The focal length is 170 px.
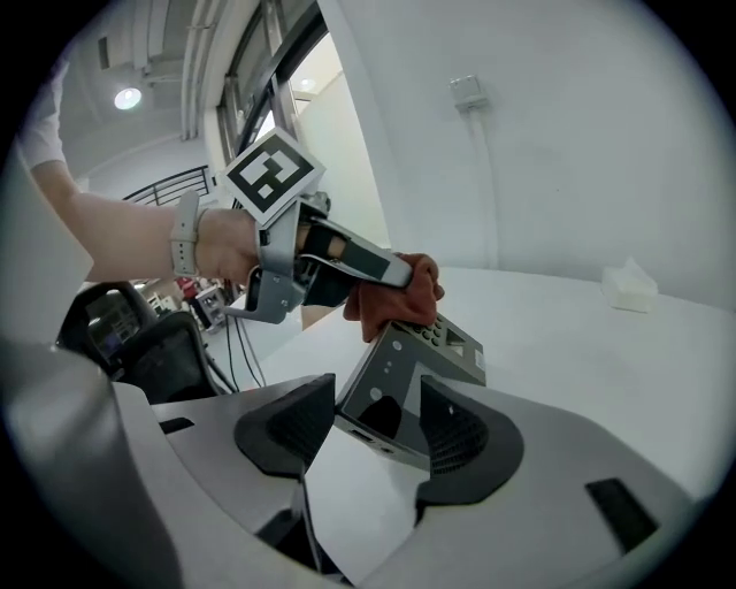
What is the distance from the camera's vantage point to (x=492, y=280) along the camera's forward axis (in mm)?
405

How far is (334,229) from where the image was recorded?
129 mm

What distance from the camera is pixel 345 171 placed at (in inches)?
39.82

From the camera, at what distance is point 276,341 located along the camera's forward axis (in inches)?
68.75

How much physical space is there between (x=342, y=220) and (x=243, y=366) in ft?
5.743

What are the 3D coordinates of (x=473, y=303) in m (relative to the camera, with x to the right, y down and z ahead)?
(0.211, 0.022, 0.346)

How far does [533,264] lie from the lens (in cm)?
39.2

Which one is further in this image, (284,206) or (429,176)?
(429,176)

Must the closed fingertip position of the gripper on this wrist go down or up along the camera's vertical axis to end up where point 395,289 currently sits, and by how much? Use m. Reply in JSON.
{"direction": "up", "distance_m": 0.056}

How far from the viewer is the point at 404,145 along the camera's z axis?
17.95 inches

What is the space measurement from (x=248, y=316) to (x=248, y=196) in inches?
3.83

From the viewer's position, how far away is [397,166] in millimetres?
500

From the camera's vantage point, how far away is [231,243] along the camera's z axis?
120 mm

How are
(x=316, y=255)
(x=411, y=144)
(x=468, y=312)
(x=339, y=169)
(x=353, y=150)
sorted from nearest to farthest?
(x=316, y=255)
(x=468, y=312)
(x=411, y=144)
(x=353, y=150)
(x=339, y=169)

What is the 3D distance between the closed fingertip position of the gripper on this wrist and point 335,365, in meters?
0.217

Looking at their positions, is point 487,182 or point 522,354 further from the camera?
point 487,182

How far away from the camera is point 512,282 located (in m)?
0.366

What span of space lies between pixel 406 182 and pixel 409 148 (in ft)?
0.358

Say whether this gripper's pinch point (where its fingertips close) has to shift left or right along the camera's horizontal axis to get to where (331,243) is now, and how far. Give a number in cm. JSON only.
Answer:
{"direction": "left", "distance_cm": 2.8}

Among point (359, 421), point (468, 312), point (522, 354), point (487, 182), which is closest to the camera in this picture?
point (359, 421)

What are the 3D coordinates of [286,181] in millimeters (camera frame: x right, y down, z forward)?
(-62, -79, 103)

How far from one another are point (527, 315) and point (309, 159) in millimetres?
386

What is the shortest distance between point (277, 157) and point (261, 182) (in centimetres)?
2.3

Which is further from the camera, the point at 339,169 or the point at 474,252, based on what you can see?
the point at 339,169

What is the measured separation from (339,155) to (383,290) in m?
1.238

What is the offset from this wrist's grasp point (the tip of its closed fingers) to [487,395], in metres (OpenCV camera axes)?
(0.055, -0.009, -0.046)

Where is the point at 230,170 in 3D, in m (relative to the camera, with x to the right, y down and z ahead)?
(-0.107, -0.091, 0.091)
